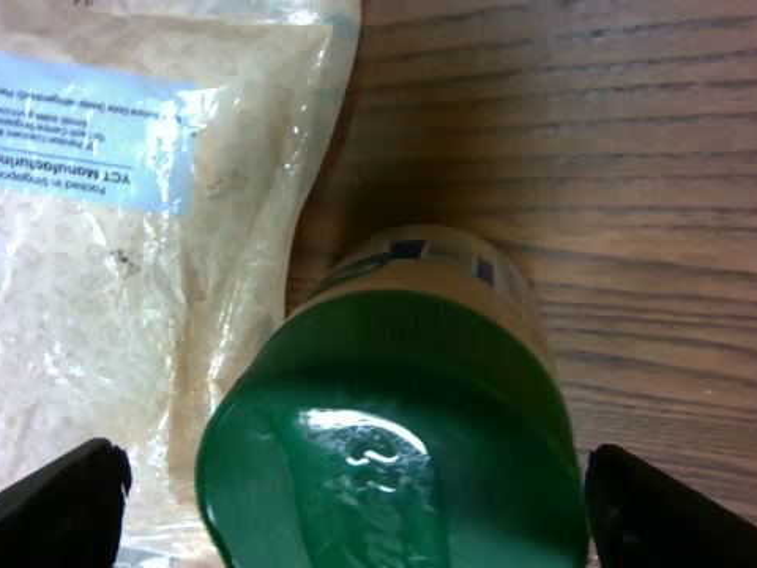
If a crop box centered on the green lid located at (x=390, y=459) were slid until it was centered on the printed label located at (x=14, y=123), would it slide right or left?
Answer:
left
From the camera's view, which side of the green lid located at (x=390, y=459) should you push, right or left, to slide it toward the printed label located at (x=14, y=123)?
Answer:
right
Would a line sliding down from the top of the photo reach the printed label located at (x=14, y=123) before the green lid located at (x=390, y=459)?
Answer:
yes
